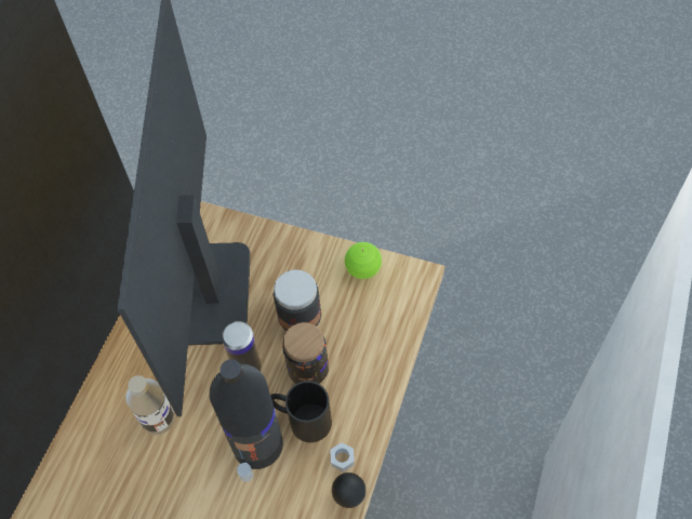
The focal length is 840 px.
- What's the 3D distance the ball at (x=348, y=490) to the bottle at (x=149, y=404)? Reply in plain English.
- I'd say 35 cm.
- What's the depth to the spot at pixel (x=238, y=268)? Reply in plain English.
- I'd estimate 161 cm.
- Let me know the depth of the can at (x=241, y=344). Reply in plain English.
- 139 cm.
